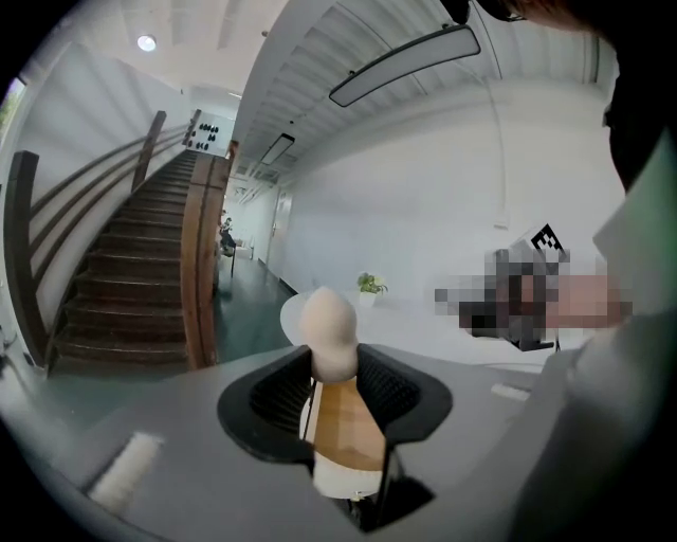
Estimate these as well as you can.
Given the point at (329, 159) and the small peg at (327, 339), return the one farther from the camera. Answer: That's the point at (329, 159).
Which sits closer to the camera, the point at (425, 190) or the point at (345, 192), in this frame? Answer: That's the point at (425, 190).
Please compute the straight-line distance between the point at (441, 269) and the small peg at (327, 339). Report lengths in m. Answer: Roughly 1.12 meters in a straight line.
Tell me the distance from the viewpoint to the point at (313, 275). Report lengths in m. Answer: 2.12 meters from the camera.
